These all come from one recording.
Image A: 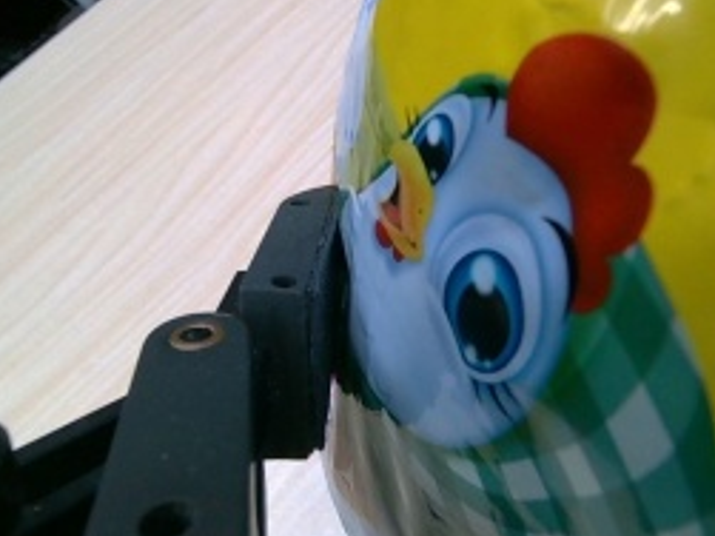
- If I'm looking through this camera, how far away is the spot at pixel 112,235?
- 0.316 m
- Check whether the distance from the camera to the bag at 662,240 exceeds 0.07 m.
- No
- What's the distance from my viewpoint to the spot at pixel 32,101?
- 0.426 m
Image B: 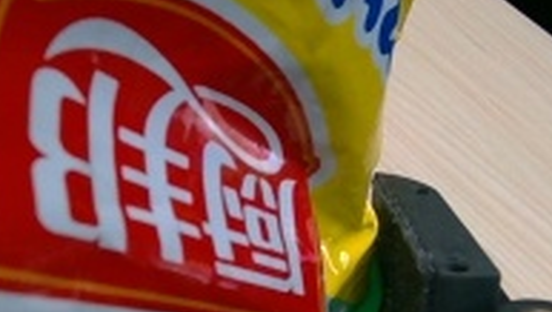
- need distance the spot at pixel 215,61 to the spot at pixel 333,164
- 0.024 m
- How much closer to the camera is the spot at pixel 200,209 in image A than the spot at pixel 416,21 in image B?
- 0.163 m
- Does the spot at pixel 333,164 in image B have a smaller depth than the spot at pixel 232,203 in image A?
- Yes
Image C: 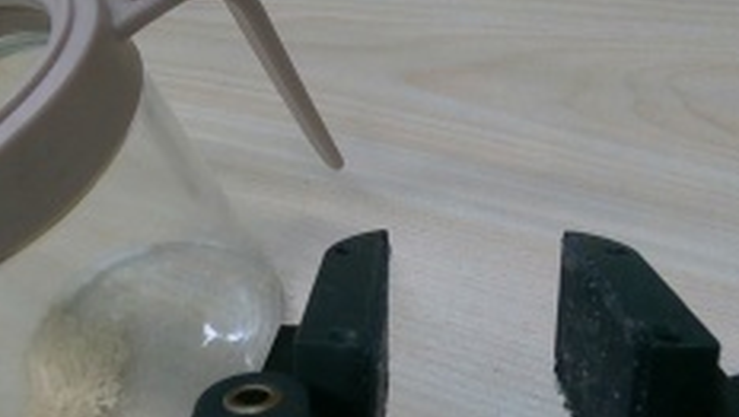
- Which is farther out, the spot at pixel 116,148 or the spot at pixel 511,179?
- The spot at pixel 511,179
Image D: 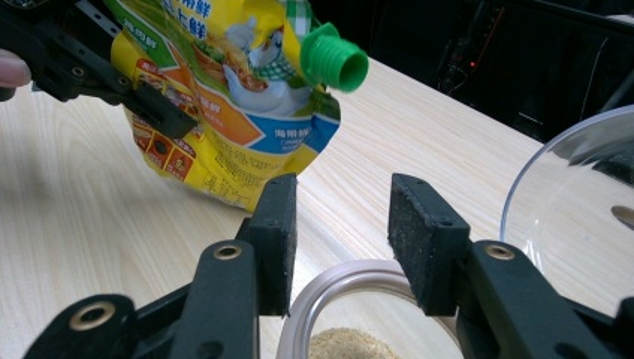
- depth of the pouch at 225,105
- 0.186 m
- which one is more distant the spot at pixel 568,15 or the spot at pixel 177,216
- The spot at pixel 568,15
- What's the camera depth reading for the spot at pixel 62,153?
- 0.298 m
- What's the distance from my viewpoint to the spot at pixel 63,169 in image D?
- 0.281 m
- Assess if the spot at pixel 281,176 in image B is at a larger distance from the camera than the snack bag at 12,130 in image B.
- Yes
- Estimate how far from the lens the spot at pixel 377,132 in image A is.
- 0.079 m
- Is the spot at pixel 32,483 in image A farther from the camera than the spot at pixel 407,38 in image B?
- No
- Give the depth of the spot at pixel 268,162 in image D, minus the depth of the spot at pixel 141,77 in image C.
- 0.073 m
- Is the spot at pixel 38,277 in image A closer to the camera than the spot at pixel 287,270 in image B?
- No
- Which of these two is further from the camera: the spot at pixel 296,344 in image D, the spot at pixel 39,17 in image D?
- The spot at pixel 39,17 in image D
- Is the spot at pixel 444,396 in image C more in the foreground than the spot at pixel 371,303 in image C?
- No
